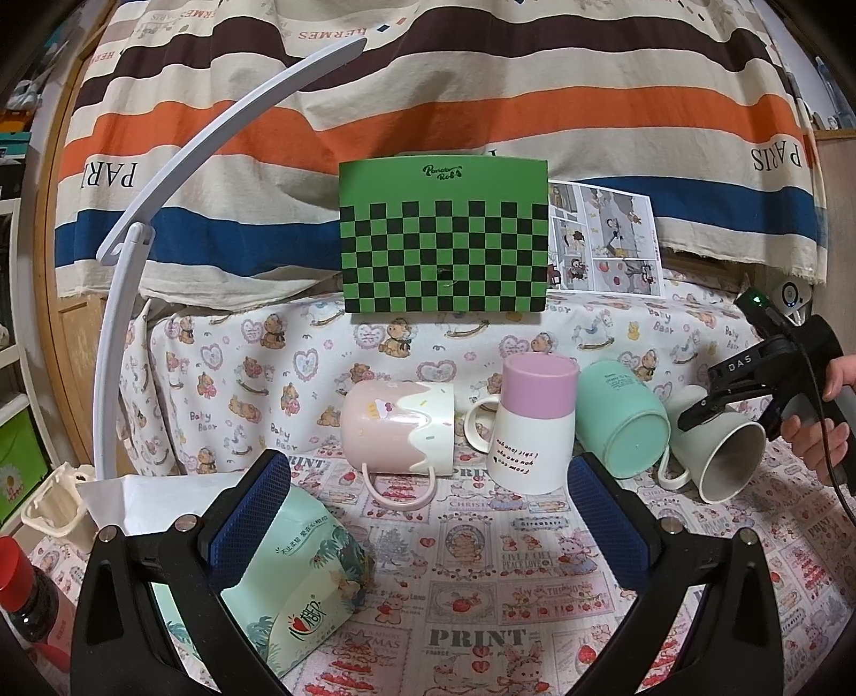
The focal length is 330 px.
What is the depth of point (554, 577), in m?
0.170
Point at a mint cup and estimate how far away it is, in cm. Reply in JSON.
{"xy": [621, 423], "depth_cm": 23.4}
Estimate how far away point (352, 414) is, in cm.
26.1
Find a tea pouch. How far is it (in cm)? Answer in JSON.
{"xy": [300, 584], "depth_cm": 13.6}
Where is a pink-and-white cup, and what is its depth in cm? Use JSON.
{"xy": [535, 423], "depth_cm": 24.4}
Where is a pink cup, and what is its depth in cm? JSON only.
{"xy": [402, 429], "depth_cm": 25.4}
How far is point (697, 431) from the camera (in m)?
0.218
